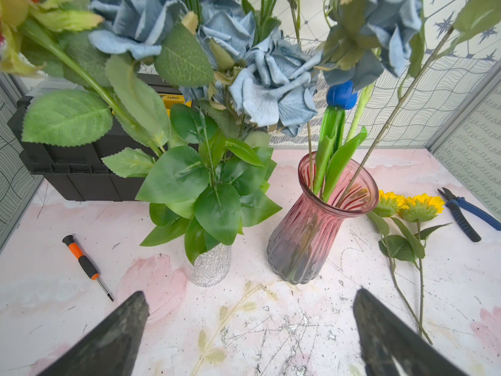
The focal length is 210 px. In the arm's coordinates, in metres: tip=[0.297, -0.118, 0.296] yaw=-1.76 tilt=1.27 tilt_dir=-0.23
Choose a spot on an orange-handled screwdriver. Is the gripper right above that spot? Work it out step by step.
Orange-handled screwdriver: pixel (87, 263)
Going straight down, the gripper lands: below the image
Gap right in the image ≈ -0.238 m
Gap up in the image ≈ 0.131 m
Image right, in the arm's axes = (cos(yaw), sin(yaw)) = (cos(-1.76), sin(-1.76)) = (-0.188, -0.982)
Image up, in the arm's axes = (-sin(yaw), cos(yaw)) = (0.982, -0.188)
Move = gap right × image right + gap up × image up = -0.238 × (-0.188, -0.982) + 0.131 × (0.982, -0.188) = (0.173, 0.209) m
New position = tip + move = (0.297, -0.118) + (0.173, 0.209) = (0.470, 0.091) m
Distance to move = √(0.173² + 0.209²) = 0.271 m
Lined up (within 0.02 m)? 0.271 ≥ 0.02, so no
